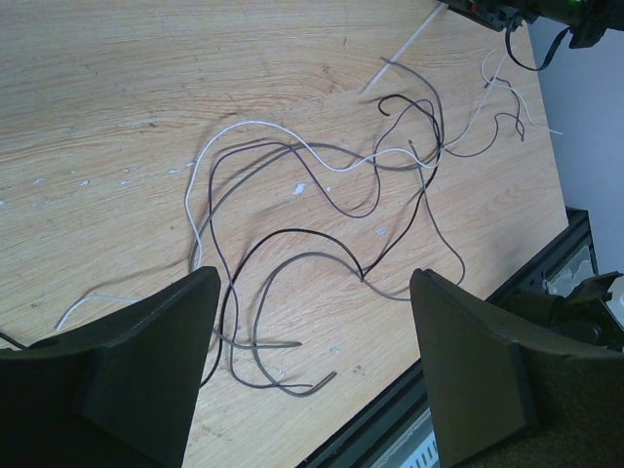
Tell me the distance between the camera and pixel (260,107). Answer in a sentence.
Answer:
That's 352 mm.
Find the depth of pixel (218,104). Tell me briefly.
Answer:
Looks like 329 mm.
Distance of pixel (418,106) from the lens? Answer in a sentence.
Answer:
It's 465 mm away.
